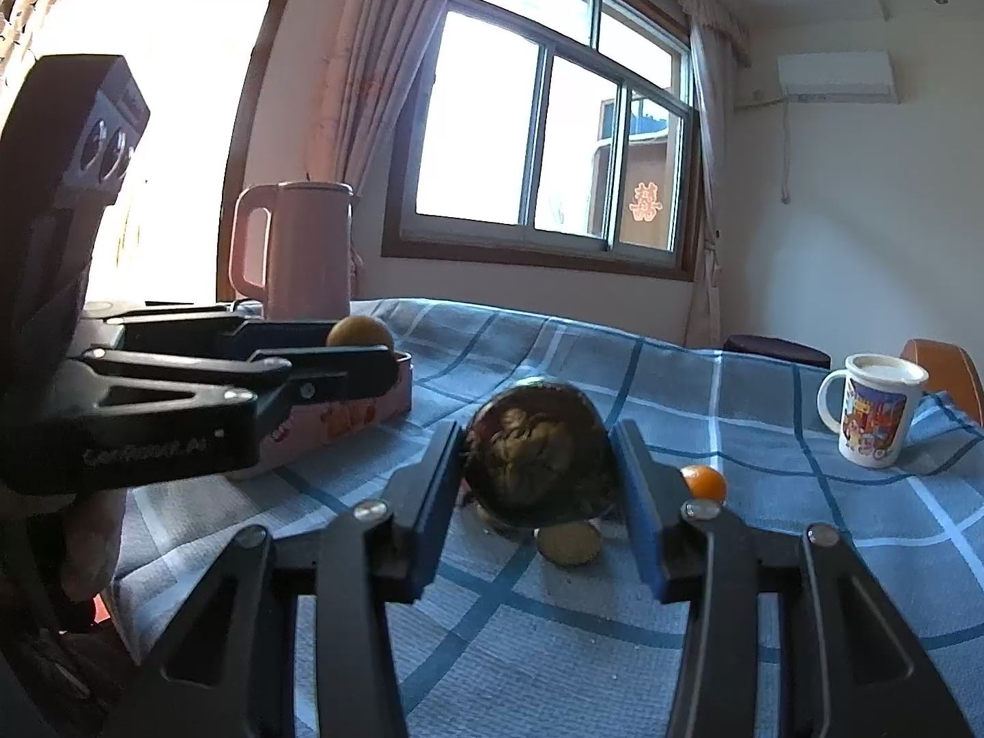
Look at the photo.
Rotating the picture 90 degrees counterclockwise, which would sit farther left, the pink kettle or the printed mug?
=> the pink kettle
With two side-by-side cameras at this spot, which would have the bigger pixel offset between views: the dark wrinkled fruit at (x=540, y=461) or the printed mug?
=> the dark wrinkled fruit
To set a block down between the printed mug and the pink kettle in the image, which side of the printed mug should it go on, right or left?
=> left
Would it be wrong to deny that the printed mug is to the left of the dark wrinkled fruit at (x=540, y=461), from the camera's perspective?
=> no
If you crop this photo a little at a time from the bottom edge, which of the pink kettle or the dark wrinkled fruit at (x=540, y=461) gets cut off first?
=> the dark wrinkled fruit
For someone facing the camera, would it be right to tell them the dark wrinkled fruit at (x=540, y=461) is on their right compared to the pink kettle?
=> no
